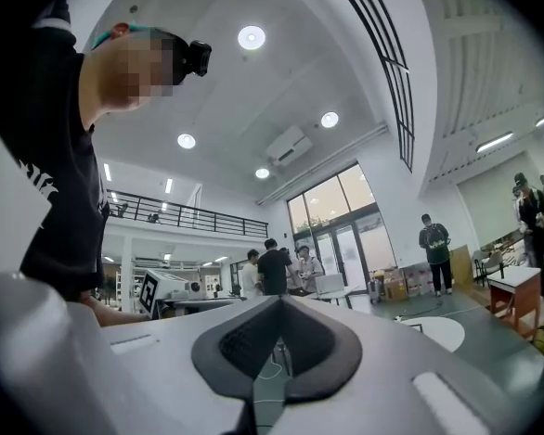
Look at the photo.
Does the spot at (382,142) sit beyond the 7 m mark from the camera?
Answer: nope
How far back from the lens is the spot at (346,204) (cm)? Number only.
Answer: 451.2
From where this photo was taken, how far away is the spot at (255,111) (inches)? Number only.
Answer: 158.9
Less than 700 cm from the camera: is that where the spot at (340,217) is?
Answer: yep
